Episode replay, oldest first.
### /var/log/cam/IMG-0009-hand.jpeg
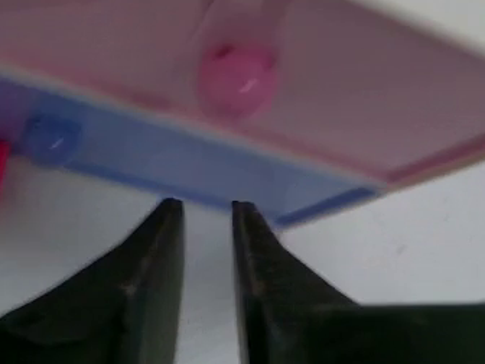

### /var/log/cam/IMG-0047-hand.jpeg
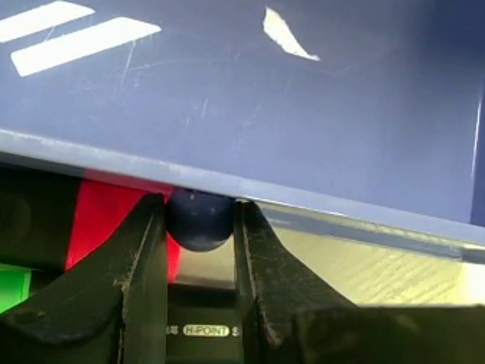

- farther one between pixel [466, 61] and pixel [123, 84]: pixel [466, 61]
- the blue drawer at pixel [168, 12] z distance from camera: 185 mm
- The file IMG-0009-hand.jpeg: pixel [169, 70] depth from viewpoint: 144 mm
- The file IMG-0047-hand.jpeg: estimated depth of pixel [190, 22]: 187 mm
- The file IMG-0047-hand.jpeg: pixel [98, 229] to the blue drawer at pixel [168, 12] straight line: 75 mm
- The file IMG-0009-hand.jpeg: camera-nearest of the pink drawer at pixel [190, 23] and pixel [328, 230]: the pink drawer at pixel [190, 23]
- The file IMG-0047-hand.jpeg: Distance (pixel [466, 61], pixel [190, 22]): 108 mm
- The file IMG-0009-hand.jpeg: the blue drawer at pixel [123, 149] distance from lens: 206 mm
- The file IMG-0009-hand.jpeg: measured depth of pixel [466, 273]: 312 mm
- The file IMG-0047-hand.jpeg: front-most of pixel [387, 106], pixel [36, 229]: pixel [36, 229]
